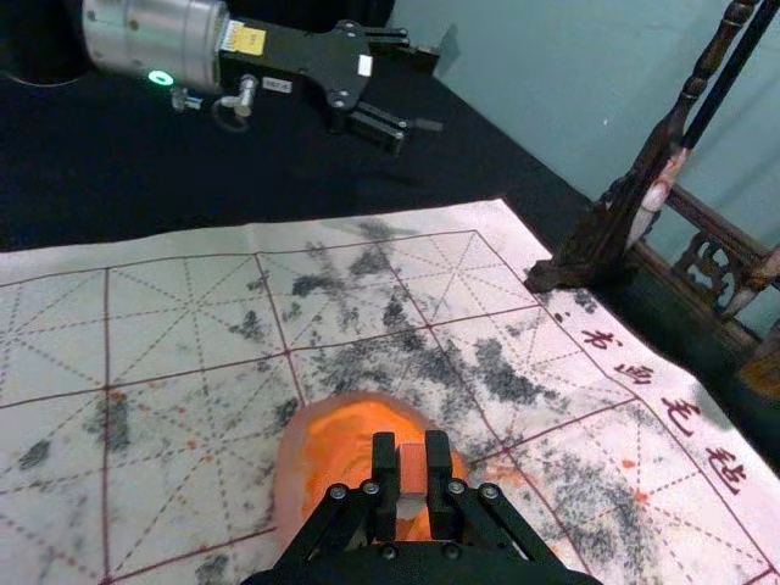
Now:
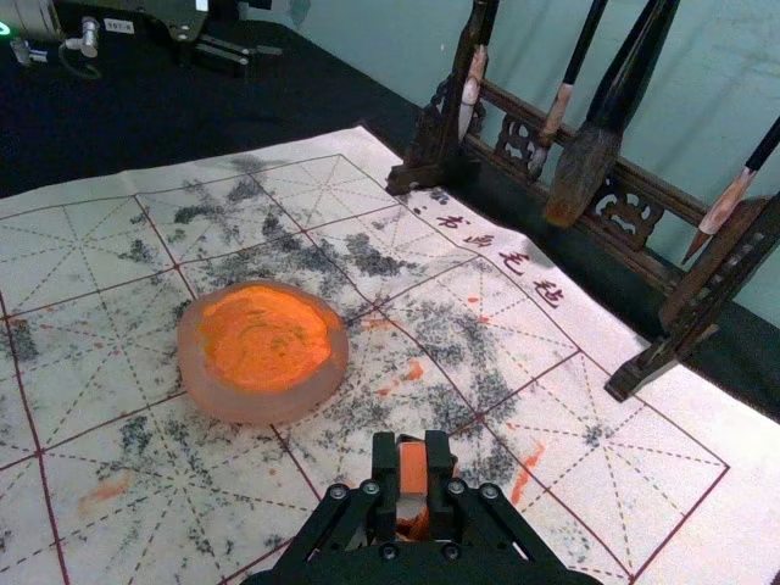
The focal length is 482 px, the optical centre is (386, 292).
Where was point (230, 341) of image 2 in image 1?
[336, 476]
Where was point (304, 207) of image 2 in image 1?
[431, 294]
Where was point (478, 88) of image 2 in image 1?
[666, 195]
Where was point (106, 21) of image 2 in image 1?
[265, 79]
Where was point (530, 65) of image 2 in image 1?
[720, 161]
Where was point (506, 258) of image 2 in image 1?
[670, 408]
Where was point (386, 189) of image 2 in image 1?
[525, 283]
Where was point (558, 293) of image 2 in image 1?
[739, 470]
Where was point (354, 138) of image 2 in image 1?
[492, 213]
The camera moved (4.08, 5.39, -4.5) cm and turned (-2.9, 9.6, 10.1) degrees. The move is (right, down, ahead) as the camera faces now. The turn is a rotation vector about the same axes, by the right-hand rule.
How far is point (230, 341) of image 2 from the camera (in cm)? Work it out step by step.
Same point in image 1: (336, 476)
Lens distortion: small
Corrected for the turn = (336, 476) rotated by (2.9, -9.6, -10.1) degrees = (286, 466)
Parallax in y = 466 - 341 = 125 px
Pixels from centre = 466 - 292 = 174 px
Depth = (focal length * move down - pixels from centre * move ahead) / parallax = (482 * 5.39 - 174 * (-4.5)) / 125 = (2597.98 - (-783)) / 125 = 3380.98 / 125 = 27.0 cm
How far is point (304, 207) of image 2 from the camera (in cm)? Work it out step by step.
Same point in image 1: (431, 294)
Lens distortion: small
Corrected for the turn = (431, 294) rotated by (2.9, -9.6, -10.1) degrees = (348, 269)
Parallax in y = 269 - 207 = 62 px
Pixels from centre = 269 - 292 = -23 px
Depth = (focal length * move down - pixels from centre * move ahead) / parallax = (482 * 5.39 - (-23) * (-4.5)) / 62 = (2597.98 - 103.5) / 62 = 2494.48 / 62 = 40.2 cm
